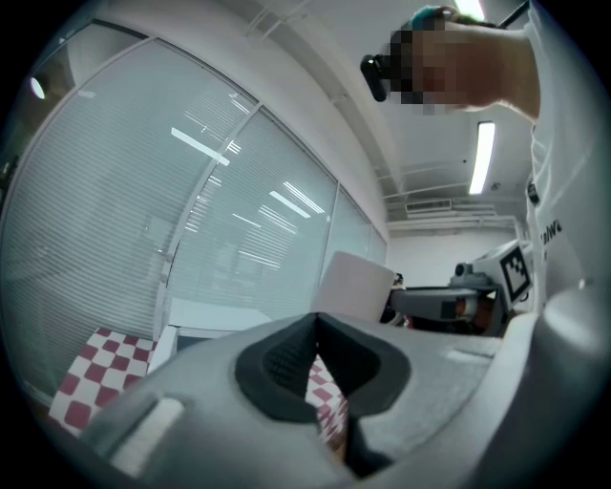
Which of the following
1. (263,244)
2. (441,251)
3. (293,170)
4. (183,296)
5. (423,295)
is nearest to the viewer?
(423,295)

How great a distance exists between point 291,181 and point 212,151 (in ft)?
2.158

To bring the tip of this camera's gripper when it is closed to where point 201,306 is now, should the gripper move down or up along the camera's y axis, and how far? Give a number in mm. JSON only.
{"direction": "down", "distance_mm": 278}

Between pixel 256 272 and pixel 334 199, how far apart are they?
47.99 inches

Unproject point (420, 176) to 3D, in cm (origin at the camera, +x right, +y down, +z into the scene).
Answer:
(230.2, -138.7, 232.6)

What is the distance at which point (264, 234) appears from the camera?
991 mm

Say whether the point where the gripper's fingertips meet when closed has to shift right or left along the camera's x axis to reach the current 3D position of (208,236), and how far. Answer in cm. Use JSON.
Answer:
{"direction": "left", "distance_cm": 56.1}

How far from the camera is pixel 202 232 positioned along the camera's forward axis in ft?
2.269

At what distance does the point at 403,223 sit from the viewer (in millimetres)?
3003

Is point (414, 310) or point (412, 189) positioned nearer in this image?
point (414, 310)

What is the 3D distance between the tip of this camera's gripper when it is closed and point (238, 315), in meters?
0.777

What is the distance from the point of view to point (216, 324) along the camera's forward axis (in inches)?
19.37

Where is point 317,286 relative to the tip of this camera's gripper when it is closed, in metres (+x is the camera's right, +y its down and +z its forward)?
(0.092, 0.361, 1.278)

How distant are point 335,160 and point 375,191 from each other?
1.451m

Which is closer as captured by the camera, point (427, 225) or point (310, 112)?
point (310, 112)

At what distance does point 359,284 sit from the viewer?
0.393 ft

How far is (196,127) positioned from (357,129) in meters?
2.485

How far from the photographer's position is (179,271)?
59.5 centimetres

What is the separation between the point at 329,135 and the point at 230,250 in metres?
1.830

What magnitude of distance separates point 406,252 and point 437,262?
0.775m

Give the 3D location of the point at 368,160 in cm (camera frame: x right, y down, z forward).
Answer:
(119.7, -164.7, 248.9)

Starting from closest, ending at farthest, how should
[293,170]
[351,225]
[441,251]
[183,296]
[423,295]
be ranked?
[423,295], [183,296], [293,170], [351,225], [441,251]

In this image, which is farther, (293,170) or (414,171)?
(414,171)

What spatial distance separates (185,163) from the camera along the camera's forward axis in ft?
1.971

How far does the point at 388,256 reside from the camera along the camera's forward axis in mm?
3267

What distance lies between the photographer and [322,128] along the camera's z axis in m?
1.491

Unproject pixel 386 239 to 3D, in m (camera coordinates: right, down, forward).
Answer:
(1.853, -0.118, 3.139)
